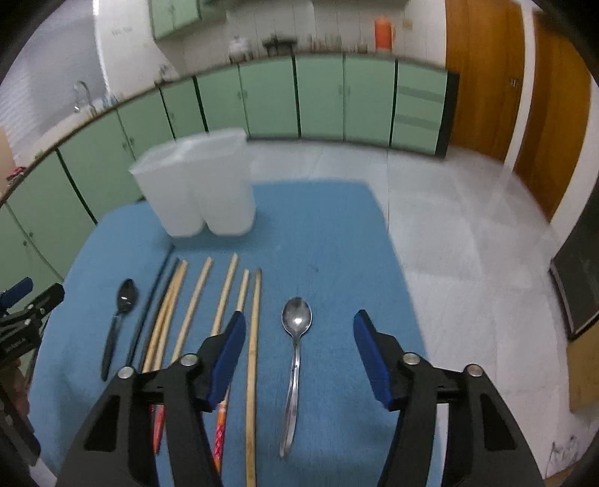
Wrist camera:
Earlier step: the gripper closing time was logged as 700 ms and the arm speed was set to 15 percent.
Query: What is the depth value of the point at (198, 187) in centimetres? Number only.
Result: 23.4
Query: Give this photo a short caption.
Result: Spoons and chopsticks are laid out on a blue surface in a kitchen, seen from a gripper's camera.
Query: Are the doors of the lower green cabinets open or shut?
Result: The lower green cabinet doors are shut.
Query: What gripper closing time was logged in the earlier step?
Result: The gripper closing time was logged as 700 ms.
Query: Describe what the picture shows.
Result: A gripper with blue pads reaches over a blue surface holding spoons, chopsticks and white translucent containers, with green kitchen cabinets and a pale tiled floor behind.
